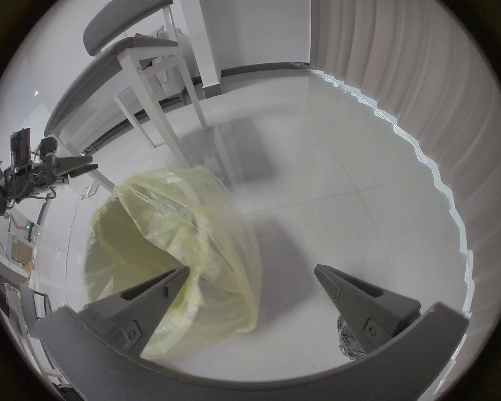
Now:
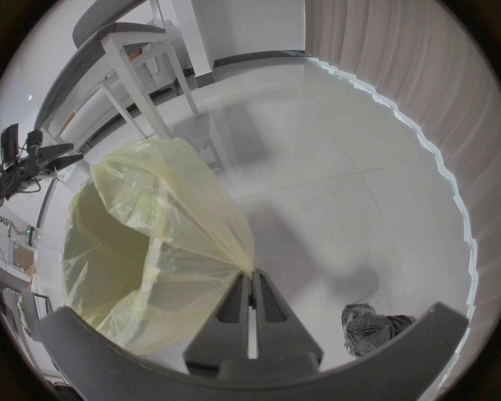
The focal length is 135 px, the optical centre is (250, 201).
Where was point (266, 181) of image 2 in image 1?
[271, 198]
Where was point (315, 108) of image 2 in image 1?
[319, 125]
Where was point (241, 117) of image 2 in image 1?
[248, 132]
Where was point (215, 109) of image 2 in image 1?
[223, 122]
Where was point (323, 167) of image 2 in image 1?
[324, 185]
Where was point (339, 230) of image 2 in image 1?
[338, 245]
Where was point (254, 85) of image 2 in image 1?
[260, 99]
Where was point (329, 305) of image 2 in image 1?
[327, 312]
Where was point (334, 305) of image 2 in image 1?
[331, 311]
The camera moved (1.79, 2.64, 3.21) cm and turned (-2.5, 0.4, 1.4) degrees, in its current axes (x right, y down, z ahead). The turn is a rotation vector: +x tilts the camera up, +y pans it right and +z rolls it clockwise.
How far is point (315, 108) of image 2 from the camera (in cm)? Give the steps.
Same point in image 1: (319, 125)
Lens distortion: too large to triangulate
Depth ≈ 50.4 cm
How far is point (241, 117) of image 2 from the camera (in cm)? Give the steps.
Same point in image 1: (248, 132)
Lens distortion: too large to triangulate
Depth ≈ 52.1 cm
